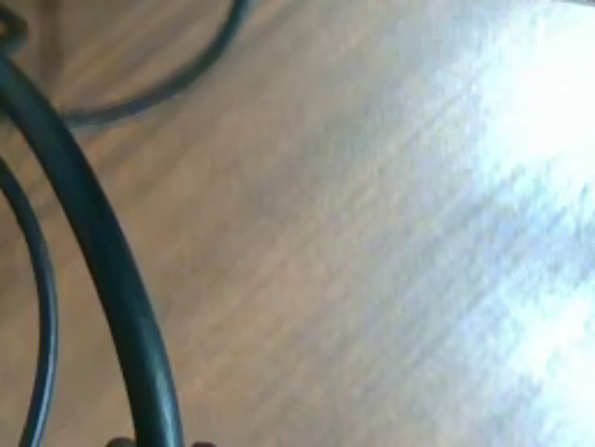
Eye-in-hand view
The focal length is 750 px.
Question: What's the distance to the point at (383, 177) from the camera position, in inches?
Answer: 12 inches

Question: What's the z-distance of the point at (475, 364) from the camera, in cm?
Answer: 32 centimeters

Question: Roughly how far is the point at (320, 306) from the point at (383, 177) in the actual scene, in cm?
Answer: 6 centimeters

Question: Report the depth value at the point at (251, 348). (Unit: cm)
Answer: 28 centimeters

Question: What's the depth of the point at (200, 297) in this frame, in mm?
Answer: 275 millimeters

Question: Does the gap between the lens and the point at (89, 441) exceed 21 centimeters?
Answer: Yep

